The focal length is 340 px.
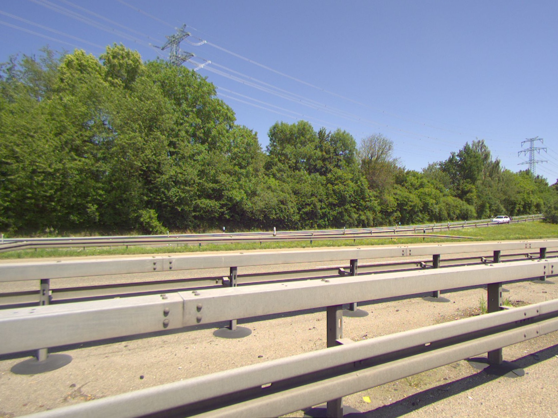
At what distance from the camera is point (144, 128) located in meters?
30.9

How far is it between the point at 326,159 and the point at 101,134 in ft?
102

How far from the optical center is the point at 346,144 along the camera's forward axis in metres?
49.2

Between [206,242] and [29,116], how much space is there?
1706 centimetres

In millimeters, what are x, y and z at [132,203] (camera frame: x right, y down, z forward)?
(-12947, -419, 31386)

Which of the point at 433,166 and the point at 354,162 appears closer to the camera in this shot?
the point at 354,162

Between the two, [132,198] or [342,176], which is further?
[342,176]

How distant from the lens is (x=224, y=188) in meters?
37.0

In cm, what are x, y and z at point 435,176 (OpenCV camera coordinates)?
(3304, -655, 7038)

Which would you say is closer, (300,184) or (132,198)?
(132,198)

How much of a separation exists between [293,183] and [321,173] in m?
5.42

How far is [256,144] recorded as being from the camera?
4611 cm

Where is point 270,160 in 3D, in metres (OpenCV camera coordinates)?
(-1.10, -6.62, 48.90)

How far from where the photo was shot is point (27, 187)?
26982 millimetres

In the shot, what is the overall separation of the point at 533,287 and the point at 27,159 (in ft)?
101

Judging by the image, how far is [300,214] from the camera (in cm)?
4310

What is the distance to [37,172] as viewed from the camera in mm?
28169

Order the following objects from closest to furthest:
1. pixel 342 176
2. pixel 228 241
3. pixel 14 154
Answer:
pixel 228 241
pixel 14 154
pixel 342 176

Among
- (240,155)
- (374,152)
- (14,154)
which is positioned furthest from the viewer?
(374,152)

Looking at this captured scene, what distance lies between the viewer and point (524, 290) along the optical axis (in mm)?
6784

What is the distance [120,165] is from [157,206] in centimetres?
509

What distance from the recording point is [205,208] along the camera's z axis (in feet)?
119

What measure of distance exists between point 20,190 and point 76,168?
16.0 feet
